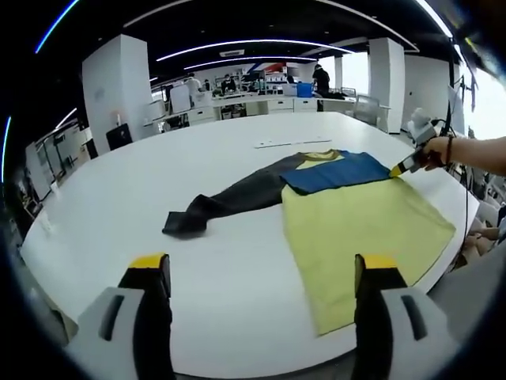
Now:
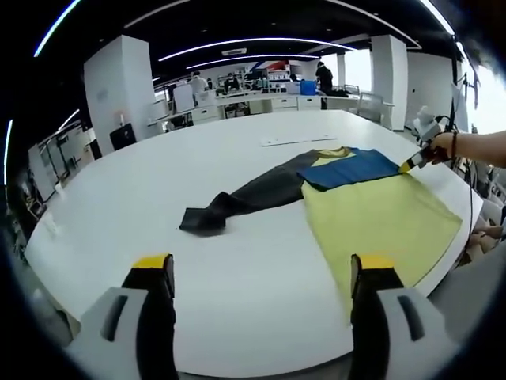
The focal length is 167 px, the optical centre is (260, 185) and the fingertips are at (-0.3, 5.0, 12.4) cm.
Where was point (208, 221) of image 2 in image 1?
[188, 224]
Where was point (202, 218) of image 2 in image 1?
[182, 221]
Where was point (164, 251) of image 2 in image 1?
[158, 251]
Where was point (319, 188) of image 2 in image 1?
[299, 192]
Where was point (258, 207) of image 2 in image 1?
[238, 210]
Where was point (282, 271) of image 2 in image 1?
[258, 275]
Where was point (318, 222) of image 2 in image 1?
[296, 227]
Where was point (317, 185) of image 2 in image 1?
[298, 189]
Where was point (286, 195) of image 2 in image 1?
[266, 198]
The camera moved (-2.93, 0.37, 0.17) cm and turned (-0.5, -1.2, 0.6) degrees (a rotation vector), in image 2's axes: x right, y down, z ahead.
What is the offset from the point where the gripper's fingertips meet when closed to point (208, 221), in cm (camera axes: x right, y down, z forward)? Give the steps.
In image 1: (188, 224)
Lens distortion: too large to triangulate
Estimated depth ≈ 27.6 cm
Right of the camera ≈ -8.9 cm
Down from the camera ≈ 6.2 cm
From the fingertips = (right, down, depth) - fingertips = (-8.9, 6.2, 27.6) - (-0.3, 5.0, 12.4) = (-8.6, 1.2, 15.2) cm
Would the fingertips close on that exact spot? no
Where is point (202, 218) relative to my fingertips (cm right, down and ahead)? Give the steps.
In image 1: (182, 221)
Lens distortion: too large to triangulate
Estimated depth ≈ 27.7 cm
Right of the camera ≈ -10.1 cm
Down from the camera ≈ 5.6 cm
From the fingertips = (right, down, depth) - fingertips = (-10.1, 5.6, 27.7) - (-0.3, 5.0, 12.4) = (-9.8, 0.6, 15.3) cm
Would the fingertips close on that exact spot? no
